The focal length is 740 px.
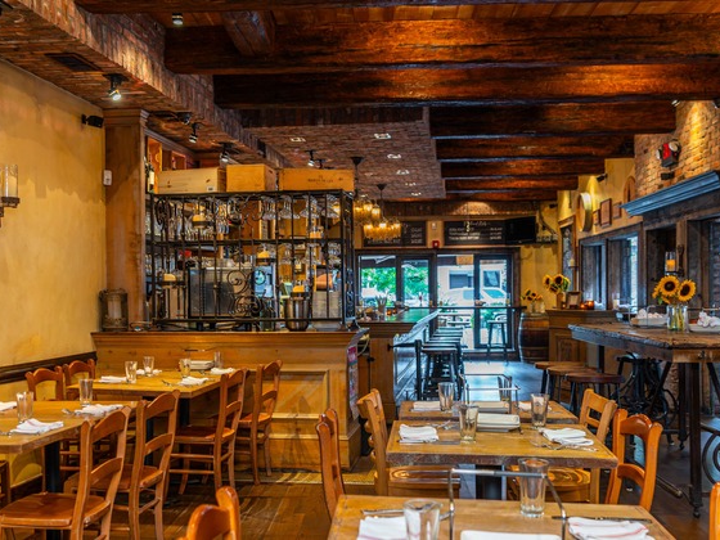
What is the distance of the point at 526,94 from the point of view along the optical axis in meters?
6.84

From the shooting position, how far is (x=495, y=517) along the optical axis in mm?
2128

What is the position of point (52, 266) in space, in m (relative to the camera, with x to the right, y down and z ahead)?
(-2.31, -0.02, 5.56)

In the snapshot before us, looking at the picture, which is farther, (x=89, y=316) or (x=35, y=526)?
(x=89, y=316)

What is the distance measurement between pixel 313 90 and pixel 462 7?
1.62 meters

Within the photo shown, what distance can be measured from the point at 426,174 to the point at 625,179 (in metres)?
2.89

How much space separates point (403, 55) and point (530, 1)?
1.45 meters

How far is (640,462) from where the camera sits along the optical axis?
20.1ft

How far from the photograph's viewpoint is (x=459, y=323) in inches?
615

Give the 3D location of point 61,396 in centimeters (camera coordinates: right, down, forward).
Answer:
(-207, 88, 513)

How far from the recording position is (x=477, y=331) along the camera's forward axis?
15.6m

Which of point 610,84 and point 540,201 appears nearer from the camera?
point 610,84

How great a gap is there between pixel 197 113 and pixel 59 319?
213cm

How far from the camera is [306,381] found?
5.96m

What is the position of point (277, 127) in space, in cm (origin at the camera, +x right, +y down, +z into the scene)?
(-86, -148, 771)

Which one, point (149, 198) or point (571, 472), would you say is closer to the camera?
point (571, 472)

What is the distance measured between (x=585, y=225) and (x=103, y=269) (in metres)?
8.95

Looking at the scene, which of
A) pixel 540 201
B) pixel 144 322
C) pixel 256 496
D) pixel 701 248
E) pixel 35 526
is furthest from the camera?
pixel 540 201

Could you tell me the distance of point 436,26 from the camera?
5.74m

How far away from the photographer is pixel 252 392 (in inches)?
239

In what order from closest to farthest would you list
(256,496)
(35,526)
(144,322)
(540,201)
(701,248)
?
(35,526)
(256,496)
(144,322)
(701,248)
(540,201)

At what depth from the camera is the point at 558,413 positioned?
3.82 metres

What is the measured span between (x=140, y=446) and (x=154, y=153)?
404 centimetres
